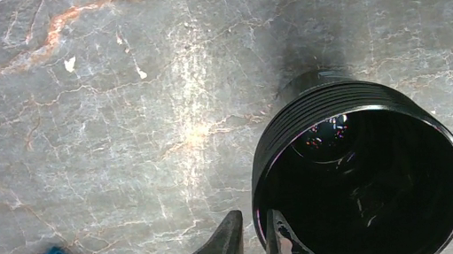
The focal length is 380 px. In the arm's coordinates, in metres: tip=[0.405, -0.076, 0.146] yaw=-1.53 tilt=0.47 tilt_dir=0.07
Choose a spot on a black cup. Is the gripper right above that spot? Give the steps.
Black cup: pixel (361, 165)
Going straight down, the gripper lands at: (257, 121)
Offset right in the image ≈ 0.062 m
Offset up in the image ≈ -0.011 m
Image right, in the arm's axes = (cos(yaw), sin(yaw)) = (cos(-1.53), sin(-1.53)) = (0.041, -0.999)
Image up, in the arm's axes = (-sin(yaw), cos(yaw)) = (0.999, 0.041)
Move = offset right · image right + offset up · image up = 0.062 · (0.041, -0.999) + (-0.011) · (0.999, 0.041) = (-0.008, -0.062) m
Target = tip + move = (0.405, -0.076) + (-0.008, -0.062) = (0.397, -0.138) m
Length of the move = √((-0.008)² + (-0.062)²) = 0.063 m
Lined up (within 0.02 m)? 0.063 ≥ 0.02, so no
